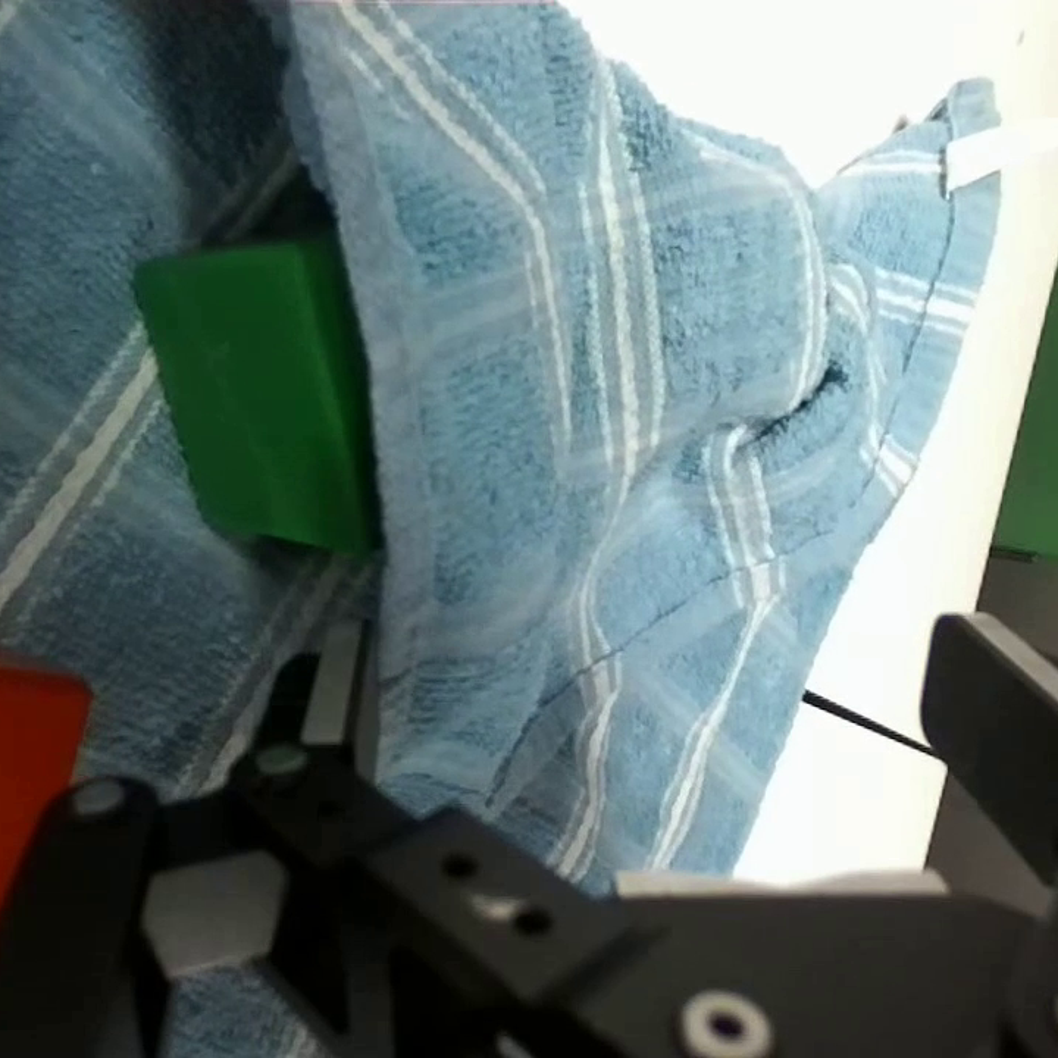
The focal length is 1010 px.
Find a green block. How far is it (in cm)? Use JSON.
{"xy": [247, 310], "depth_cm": 15.7}
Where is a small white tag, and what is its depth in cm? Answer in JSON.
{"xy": [1005, 144], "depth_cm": 32.6}
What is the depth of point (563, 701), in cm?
27.2
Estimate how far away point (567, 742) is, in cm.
27.7
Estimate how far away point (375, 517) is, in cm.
16.1
